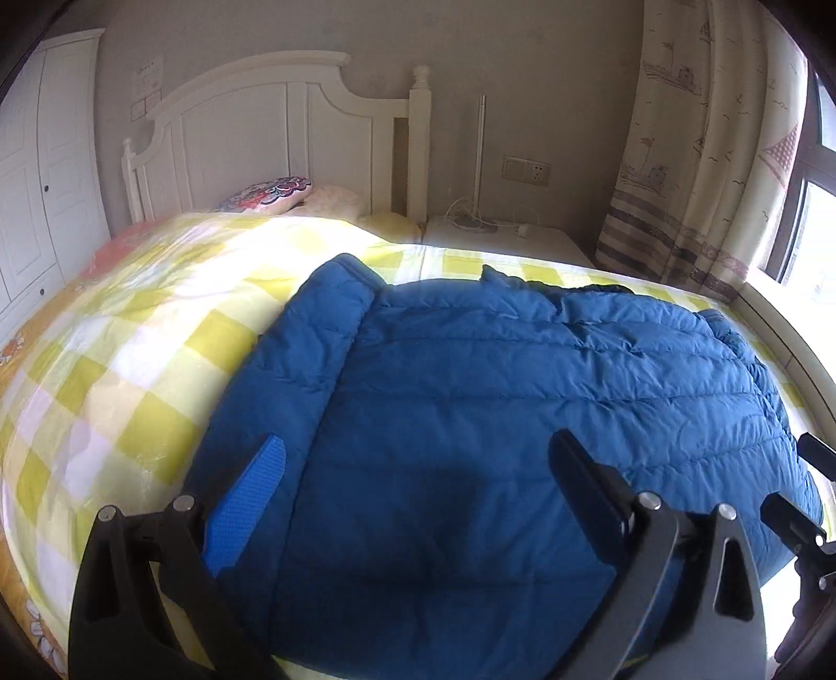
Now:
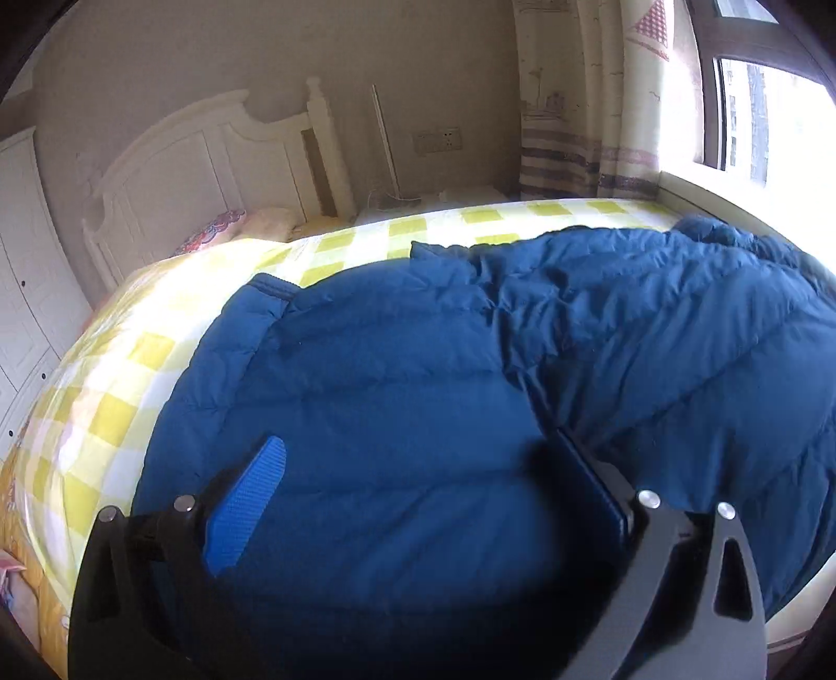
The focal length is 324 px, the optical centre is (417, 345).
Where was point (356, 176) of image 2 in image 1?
[436, 181]
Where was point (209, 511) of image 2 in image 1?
on the gripper
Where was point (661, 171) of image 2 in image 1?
[745, 282]
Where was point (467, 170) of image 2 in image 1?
[545, 209]
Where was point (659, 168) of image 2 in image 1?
[745, 279]
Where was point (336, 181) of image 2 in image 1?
[416, 181]
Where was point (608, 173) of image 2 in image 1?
[703, 270]
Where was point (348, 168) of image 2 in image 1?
[431, 170]
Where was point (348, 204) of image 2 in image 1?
[422, 208]
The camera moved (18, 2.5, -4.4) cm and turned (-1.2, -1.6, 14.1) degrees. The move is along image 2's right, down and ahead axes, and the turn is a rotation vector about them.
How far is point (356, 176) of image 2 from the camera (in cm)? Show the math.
In image 1: (436, 181)
Lens distortion: too large to triangulate
Estimated depth: about 108.6 cm
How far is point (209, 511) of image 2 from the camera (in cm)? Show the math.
In image 1: it moves with the camera, so can't triangulate
Estimated depth: about 6.1 cm
